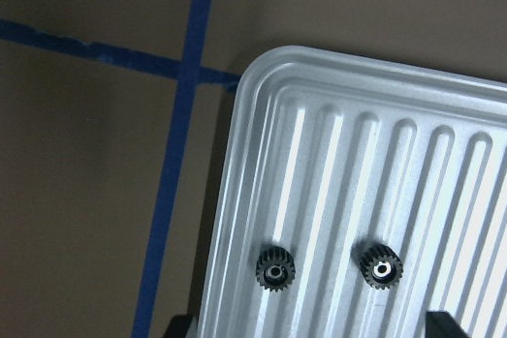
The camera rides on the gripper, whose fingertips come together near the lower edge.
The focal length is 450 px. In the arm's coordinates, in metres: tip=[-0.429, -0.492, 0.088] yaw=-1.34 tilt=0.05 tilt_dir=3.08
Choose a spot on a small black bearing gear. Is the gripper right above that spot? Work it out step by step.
Small black bearing gear: pixel (274, 264)
Where the gripper would land: (299, 245)
Offset right in the picture ≈ -0.013 m
Offset up in the picture ≈ -0.008 m
Picture right, in the arm's axes = (cos(yaw), sin(yaw)) = (cos(-1.34), sin(-1.34)) = (0.229, -0.973)
Picture up, in the arm's axes = (-sin(yaw), cos(yaw)) = (0.973, 0.229)
Move = offset right × picture right + offset up × picture up = -0.013 × (0.229, -0.973) + (-0.008) × (0.973, 0.229) = (-0.011, 0.011) m
Target = tip + move = (-0.429, -0.492) + (-0.011, 0.011) = (-0.440, -0.481) m
Length of the move = √((-0.011)² + 0.011²) = 0.016 m
Lined up (within 0.02 m)? 0.016 < 0.02, so yes
